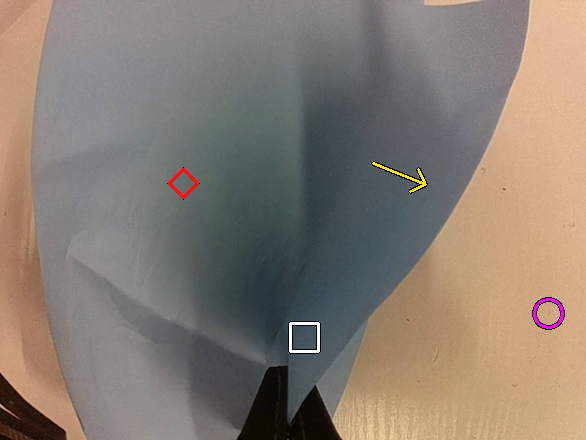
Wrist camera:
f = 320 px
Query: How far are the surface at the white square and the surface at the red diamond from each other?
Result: Around 99mm.
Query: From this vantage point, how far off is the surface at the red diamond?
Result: Roughly 162mm from the viewpoint.
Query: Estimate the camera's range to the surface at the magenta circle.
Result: I'd estimate 105mm.
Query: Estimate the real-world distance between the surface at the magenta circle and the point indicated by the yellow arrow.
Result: That's roughly 85mm.
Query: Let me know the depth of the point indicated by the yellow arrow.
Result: 130mm.
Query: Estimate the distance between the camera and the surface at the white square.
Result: I'd estimate 137mm.
